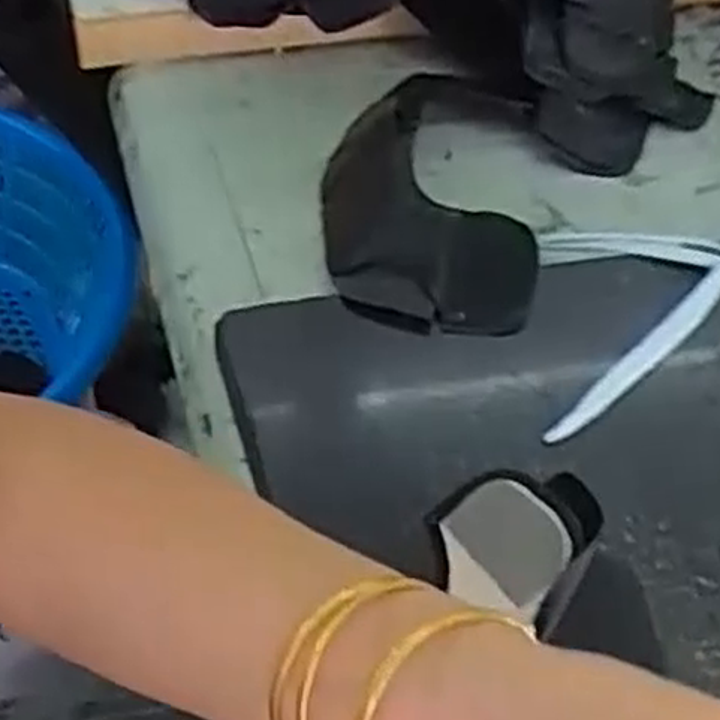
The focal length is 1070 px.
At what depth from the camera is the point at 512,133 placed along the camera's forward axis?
77.6 cm

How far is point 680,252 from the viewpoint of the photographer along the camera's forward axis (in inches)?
24.63

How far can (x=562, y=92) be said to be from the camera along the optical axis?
792 mm

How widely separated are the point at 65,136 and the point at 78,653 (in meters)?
0.741

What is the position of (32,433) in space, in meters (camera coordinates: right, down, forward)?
(-0.106, 0.023, 0.338)

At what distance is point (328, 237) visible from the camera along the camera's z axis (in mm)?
667

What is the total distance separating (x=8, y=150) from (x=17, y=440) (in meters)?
0.783

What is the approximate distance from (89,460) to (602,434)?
280mm

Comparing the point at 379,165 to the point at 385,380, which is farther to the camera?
the point at 379,165

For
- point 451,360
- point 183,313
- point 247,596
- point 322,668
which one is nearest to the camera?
point 322,668

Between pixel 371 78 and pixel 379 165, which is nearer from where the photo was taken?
pixel 379 165

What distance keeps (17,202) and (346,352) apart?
0.594 metres

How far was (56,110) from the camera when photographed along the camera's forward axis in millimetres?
927

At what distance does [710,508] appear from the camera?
0.490 metres

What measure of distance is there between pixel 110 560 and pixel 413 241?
0.334 metres

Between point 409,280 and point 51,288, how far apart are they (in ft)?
1.875

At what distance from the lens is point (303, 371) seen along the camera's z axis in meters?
0.591

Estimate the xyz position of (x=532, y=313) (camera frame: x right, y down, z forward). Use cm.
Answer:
(9.1, -2.4, 58.2)

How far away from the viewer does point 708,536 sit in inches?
18.87

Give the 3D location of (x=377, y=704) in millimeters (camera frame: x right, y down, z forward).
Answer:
(4, 83, 254)

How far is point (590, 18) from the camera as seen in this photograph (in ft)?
2.522

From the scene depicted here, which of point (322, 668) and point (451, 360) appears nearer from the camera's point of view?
point (322, 668)

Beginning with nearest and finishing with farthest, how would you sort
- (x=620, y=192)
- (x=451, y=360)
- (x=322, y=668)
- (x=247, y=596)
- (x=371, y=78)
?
1. (x=322, y=668)
2. (x=247, y=596)
3. (x=451, y=360)
4. (x=620, y=192)
5. (x=371, y=78)
